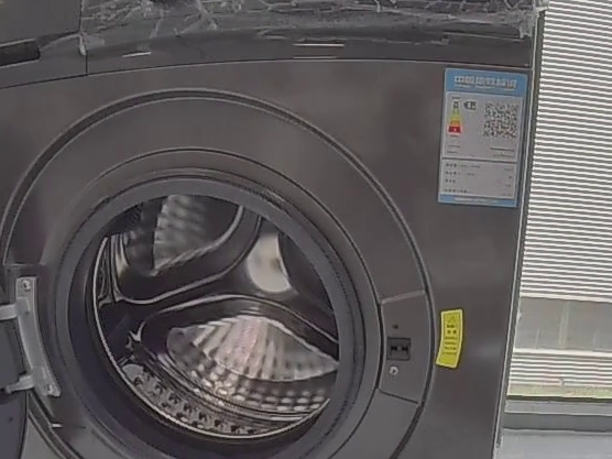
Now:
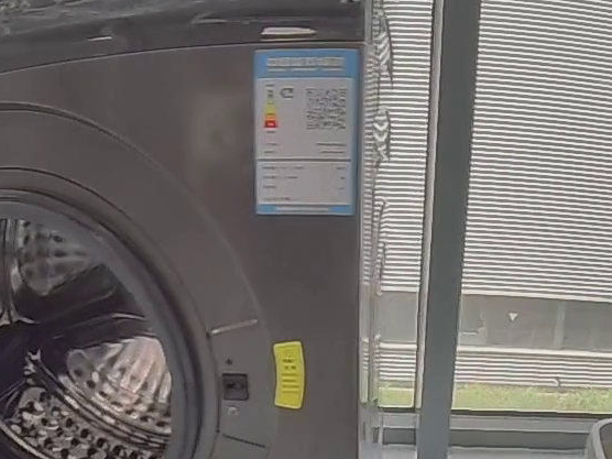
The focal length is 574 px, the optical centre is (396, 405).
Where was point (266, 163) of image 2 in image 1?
[449, 161]
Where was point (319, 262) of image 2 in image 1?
[484, 245]
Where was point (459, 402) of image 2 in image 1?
[507, 386]
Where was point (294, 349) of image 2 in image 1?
[457, 317]
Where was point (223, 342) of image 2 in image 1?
[392, 310]
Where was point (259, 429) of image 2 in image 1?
[415, 387]
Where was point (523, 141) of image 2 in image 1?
[572, 145]
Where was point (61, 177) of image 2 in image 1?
[254, 161]
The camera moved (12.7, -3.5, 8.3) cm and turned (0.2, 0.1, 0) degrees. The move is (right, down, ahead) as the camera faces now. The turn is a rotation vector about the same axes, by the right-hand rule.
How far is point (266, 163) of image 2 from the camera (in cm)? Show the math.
Match in image 1: (449, 161)
Lens distortion: too large to triangulate
Estimated depth ≈ 35.9 cm
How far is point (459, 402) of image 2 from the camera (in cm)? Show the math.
Match in image 1: (507, 386)
Lens distortion: small
Corrected for the turn = (507, 386) rotated by (-0.2, -0.1, 0) degrees = (506, 388)
Disparity in x = 506 - 459 = 47 px
Pixels from centre = 506 - 396 = 110 px
Depth = (focal length * move right - pixels from centre * move ahead) / disparity = (574 * 12.7 - 110 * 8.3) / 47 = (7289.8 - 913) / 47 = 6376.8 / 47 = 135.7 cm
